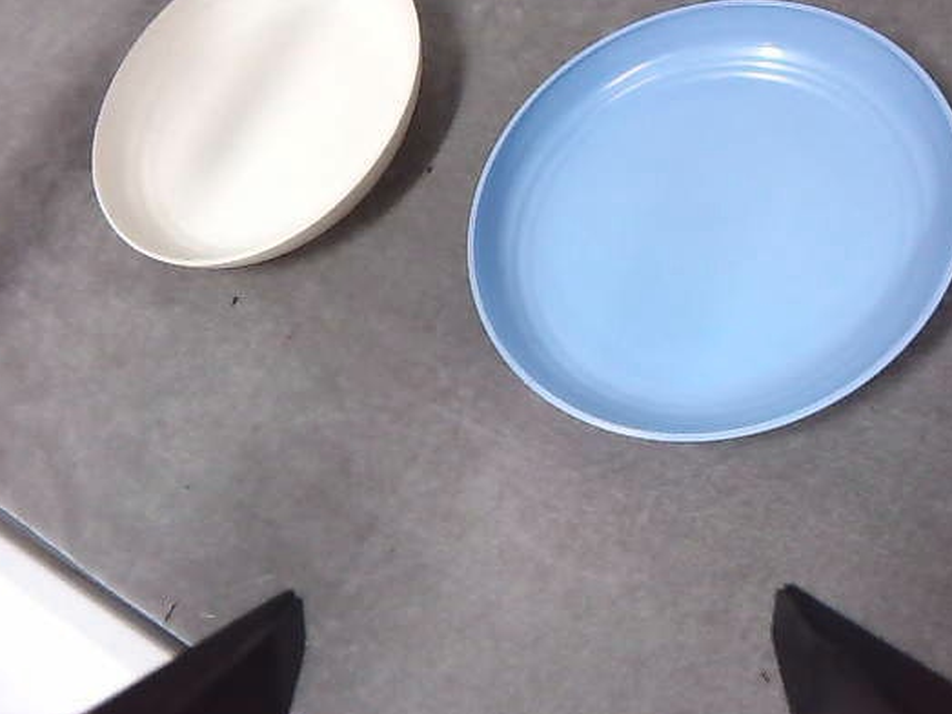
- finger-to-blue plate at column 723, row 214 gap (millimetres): 270
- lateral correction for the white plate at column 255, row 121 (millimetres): left 157
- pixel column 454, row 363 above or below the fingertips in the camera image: above
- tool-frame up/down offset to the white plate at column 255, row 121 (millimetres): up 60
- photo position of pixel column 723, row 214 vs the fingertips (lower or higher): higher
